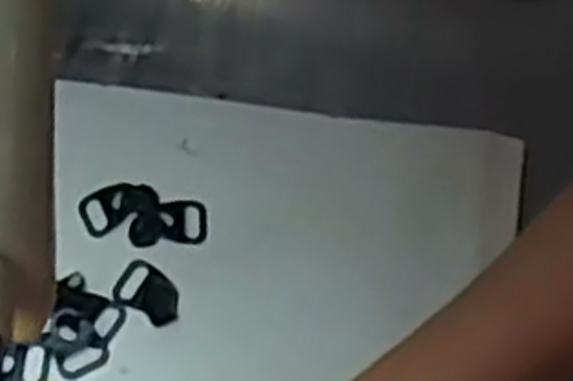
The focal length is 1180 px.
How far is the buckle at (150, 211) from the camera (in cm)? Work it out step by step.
Endpoints: (78, 203), (208, 233)
True size ≈ 4.4 cm
Apparent size = √((208 - 78)² + (233 - 203)²) = 133 px
Distance = focal length · true size / apparent size = 1180 · 4.4 / 133 = 39.0 cm
